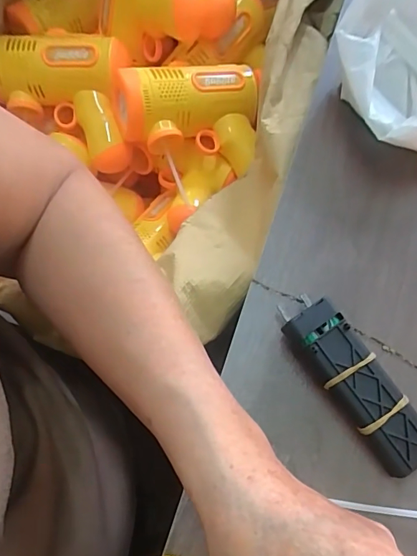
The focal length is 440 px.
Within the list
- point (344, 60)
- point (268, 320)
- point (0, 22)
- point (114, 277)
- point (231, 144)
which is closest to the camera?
point (114, 277)

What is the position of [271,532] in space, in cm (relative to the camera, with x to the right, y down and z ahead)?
(2.3, 9.3, 14.7)

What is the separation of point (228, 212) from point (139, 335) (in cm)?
20.5

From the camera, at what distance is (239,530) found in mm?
149

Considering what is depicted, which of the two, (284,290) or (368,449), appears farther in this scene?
(284,290)

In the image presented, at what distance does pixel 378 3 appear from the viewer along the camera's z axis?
0.33 metres

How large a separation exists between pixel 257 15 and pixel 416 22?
0.698 feet

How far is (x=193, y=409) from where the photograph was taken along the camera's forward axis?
0.595 ft

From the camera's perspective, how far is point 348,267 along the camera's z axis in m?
0.29

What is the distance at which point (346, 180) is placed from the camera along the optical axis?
0.32 meters

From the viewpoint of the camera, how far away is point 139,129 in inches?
17.34

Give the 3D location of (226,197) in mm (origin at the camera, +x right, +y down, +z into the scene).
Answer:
(16, -65, 401)

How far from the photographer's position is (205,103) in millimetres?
447

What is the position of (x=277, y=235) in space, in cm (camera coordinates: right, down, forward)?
(4.7, -2.6, 30.9)

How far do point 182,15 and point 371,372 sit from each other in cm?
38.1

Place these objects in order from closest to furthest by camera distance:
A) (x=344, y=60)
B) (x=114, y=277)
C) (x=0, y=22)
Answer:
(x=114, y=277) < (x=344, y=60) < (x=0, y=22)

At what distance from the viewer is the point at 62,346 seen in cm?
32.9

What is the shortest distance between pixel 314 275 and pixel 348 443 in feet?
0.36

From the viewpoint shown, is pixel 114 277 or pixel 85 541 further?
pixel 85 541

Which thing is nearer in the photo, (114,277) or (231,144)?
(114,277)

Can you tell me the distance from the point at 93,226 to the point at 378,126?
19.2 cm

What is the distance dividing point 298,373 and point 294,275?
6.5cm

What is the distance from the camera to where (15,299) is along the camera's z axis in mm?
318
